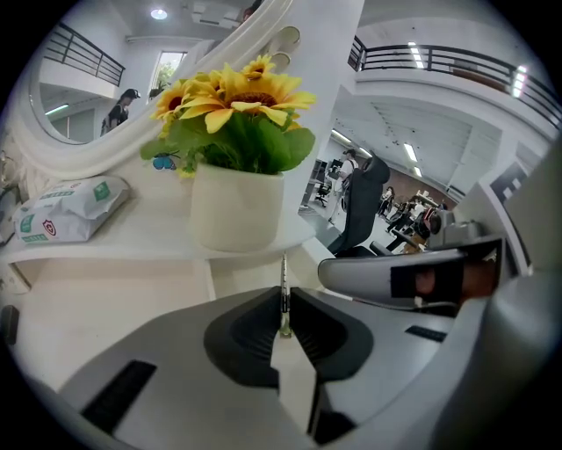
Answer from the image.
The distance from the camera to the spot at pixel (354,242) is 34.1 inches.
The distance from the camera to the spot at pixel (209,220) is 4.3 inches.
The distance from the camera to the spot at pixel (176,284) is 6.1 inches.
